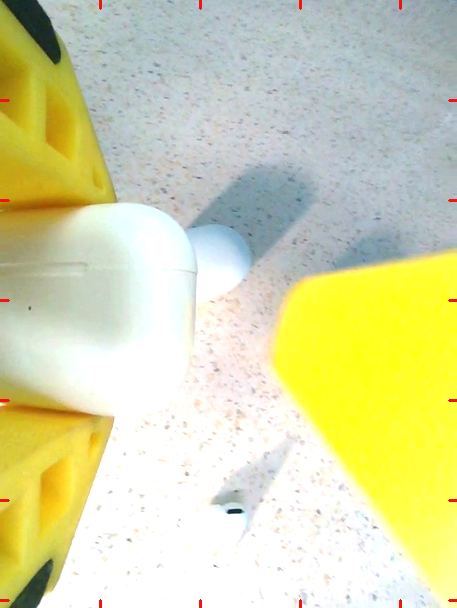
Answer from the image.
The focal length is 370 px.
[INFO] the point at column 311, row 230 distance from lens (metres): 0.277
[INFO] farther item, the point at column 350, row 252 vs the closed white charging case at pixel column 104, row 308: point at column 350, row 252
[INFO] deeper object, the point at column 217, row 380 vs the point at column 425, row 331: point at column 217, row 380
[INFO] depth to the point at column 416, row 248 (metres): 0.310
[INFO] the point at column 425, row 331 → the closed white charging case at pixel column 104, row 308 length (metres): 0.051
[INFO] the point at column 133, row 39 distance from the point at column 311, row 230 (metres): 0.193
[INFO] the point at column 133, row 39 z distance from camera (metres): 0.271
